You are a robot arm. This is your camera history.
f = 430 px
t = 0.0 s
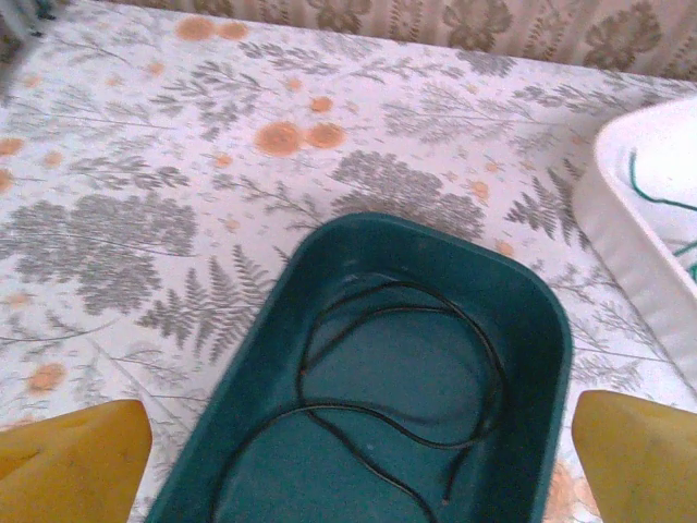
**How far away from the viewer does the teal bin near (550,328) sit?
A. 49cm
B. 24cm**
B. 24cm

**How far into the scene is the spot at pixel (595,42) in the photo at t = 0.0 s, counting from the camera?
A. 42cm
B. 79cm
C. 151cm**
A. 42cm

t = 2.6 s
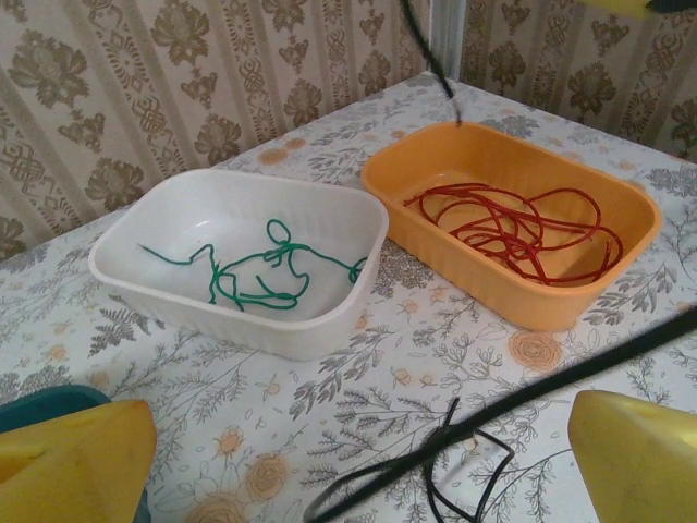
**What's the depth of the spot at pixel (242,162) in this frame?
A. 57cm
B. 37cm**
A. 57cm

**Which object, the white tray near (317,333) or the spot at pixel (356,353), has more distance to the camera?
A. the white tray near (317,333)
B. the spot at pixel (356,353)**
B. the spot at pixel (356,353)

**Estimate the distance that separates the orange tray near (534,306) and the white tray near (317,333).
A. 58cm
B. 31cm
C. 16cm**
C. 16cm

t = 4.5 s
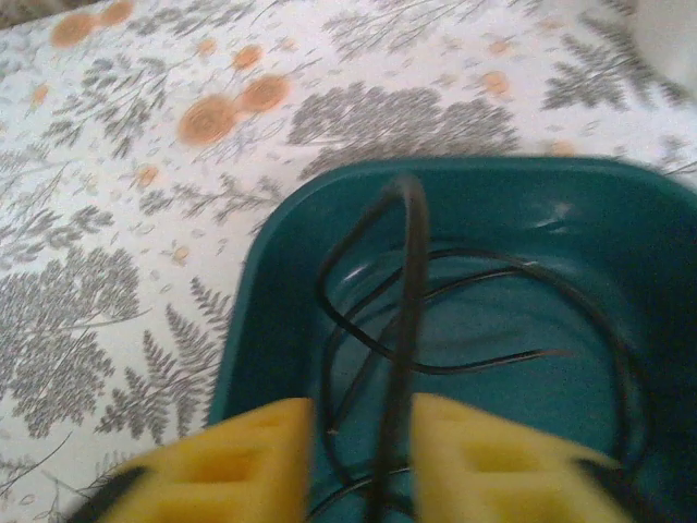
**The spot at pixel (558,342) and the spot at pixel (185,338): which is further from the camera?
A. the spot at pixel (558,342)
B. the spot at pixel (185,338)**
B. the spot at pixel (185,338)

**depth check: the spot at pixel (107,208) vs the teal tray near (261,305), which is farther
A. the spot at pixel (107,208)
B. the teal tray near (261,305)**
A. the spot at pixel (107,208)

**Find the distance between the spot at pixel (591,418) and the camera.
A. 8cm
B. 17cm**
B. 17cm

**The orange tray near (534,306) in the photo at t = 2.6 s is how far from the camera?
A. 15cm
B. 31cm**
B. 31cm

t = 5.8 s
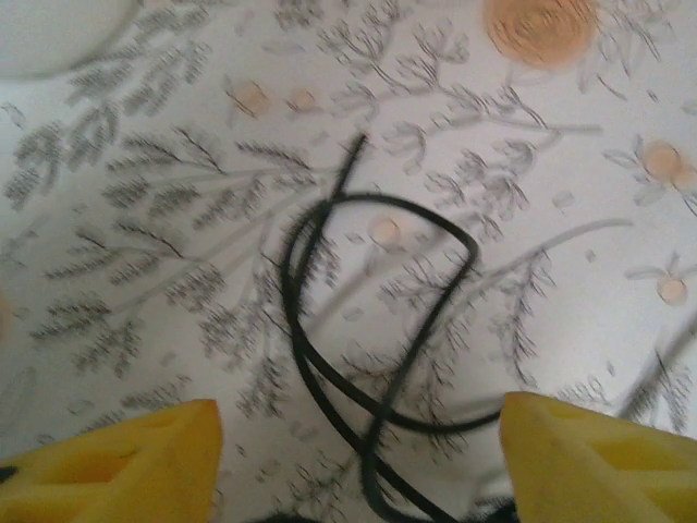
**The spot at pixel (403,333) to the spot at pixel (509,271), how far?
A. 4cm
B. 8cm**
A. 4cm

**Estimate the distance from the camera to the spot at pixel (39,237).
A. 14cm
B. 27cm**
A. 14cm

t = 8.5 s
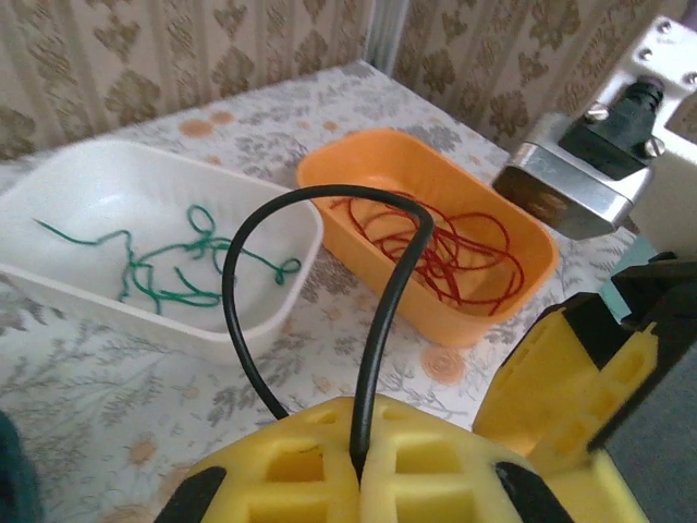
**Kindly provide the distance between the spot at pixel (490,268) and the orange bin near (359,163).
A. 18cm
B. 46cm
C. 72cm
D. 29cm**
A. 18cm

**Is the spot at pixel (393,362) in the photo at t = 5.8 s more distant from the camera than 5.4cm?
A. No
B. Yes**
B. Yes

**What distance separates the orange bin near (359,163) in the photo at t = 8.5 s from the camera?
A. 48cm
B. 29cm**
A. 48cm

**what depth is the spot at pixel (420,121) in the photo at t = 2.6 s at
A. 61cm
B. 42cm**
A. 61cm

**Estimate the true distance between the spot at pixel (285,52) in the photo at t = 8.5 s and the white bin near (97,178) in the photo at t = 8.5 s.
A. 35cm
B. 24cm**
A. 35cm

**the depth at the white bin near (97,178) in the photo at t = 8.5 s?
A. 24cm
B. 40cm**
B. 40cm

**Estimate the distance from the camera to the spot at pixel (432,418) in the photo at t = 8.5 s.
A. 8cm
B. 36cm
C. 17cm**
A. 8cm

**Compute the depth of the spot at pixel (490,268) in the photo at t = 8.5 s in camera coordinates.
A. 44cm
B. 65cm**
A. 44cm

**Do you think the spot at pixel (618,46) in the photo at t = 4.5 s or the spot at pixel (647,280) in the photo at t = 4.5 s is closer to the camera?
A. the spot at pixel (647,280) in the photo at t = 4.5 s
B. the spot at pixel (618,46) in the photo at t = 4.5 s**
A. the spot at pixel (647,280) in the photo at t = 4.5 s

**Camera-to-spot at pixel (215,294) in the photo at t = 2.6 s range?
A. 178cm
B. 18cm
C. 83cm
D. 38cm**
D. 38cm

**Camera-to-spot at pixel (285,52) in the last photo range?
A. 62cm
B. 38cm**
A. 62cm

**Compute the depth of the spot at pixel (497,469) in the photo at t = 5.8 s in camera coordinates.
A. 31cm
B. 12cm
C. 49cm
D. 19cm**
B. 12cm

